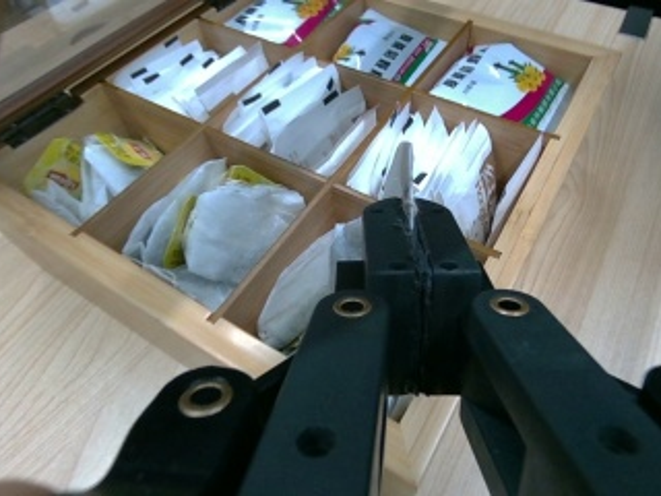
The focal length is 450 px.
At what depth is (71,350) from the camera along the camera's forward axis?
232mm

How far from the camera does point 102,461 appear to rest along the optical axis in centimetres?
20.0

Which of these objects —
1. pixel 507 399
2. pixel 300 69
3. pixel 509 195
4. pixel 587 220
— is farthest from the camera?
pixel 587 220

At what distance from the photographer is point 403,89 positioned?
21.2 cm

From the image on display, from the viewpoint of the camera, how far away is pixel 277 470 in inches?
1.95

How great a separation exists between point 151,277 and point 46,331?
11.7 cm

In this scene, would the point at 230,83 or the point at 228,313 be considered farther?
the point at 230,83

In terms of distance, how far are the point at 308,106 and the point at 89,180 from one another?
0.350 feet

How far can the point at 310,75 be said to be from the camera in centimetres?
22.4

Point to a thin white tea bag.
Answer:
(401, 187)

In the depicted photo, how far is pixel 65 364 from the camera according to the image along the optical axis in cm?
22.8

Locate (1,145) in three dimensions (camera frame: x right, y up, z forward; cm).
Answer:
(-14.4, 4.5, 21.1)

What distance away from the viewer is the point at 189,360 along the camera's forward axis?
190 mm

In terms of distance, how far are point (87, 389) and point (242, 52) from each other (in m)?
0.19

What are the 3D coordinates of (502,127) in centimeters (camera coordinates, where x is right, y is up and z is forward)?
(7.7, 5.4, 19.4)

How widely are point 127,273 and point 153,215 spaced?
3.1cm

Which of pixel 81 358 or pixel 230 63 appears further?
pixel 230 63

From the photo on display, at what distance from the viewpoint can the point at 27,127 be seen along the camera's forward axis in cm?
21.6
